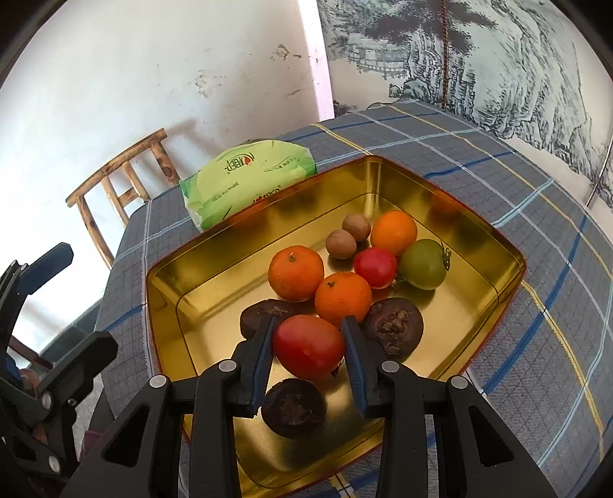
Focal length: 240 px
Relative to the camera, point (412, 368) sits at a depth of 136 millimetres.
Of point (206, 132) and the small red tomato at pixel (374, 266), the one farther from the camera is point (206, 132).
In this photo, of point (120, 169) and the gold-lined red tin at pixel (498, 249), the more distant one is point (120, 169).
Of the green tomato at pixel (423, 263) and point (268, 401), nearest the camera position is point (268, 401).
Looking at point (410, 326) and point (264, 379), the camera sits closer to point (264, 379).
